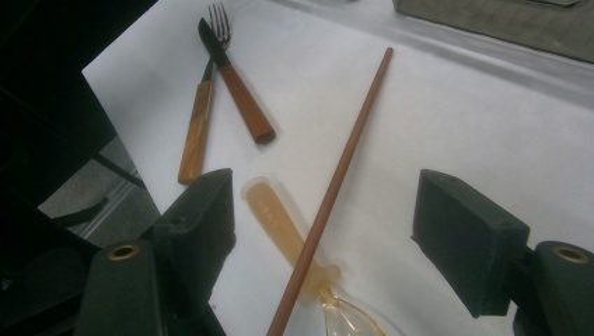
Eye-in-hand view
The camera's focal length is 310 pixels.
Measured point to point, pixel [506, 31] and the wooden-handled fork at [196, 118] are 22 centimetres apart.
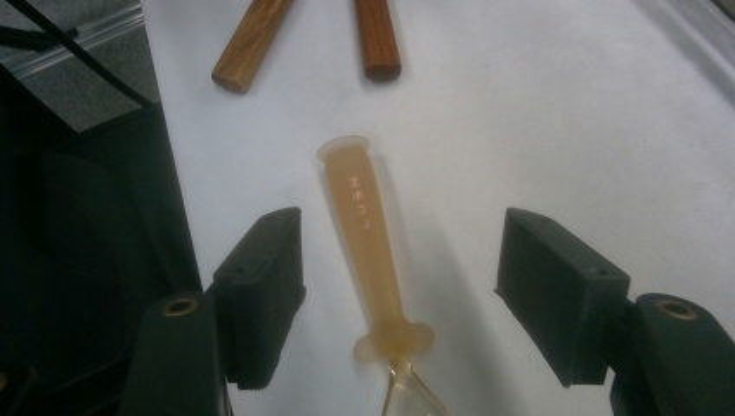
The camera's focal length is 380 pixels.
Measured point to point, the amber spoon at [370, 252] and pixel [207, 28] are 15 centimetres apart.
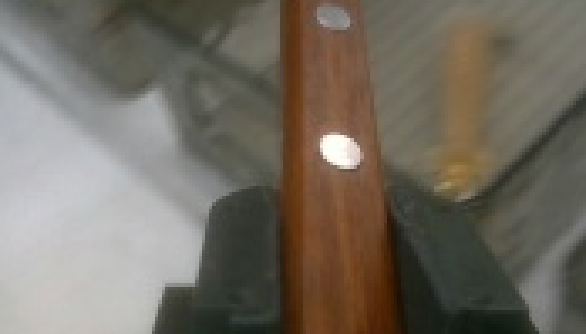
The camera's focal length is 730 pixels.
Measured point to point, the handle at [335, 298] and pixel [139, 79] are 27 centimetres apart.
